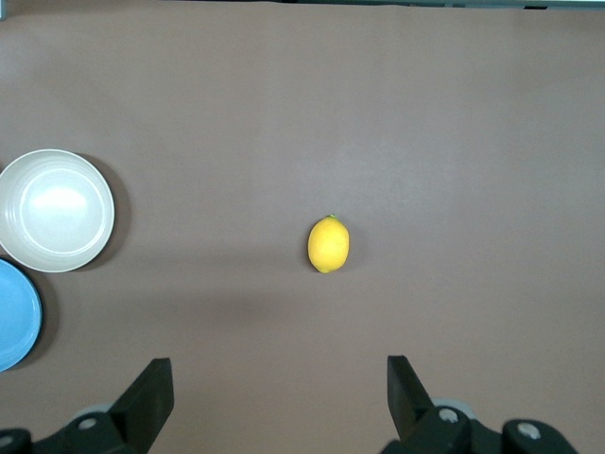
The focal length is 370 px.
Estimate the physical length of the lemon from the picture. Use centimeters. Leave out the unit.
9
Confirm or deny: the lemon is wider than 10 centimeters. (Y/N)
N
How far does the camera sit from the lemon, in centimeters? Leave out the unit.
56
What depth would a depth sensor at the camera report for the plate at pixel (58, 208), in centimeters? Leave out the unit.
60
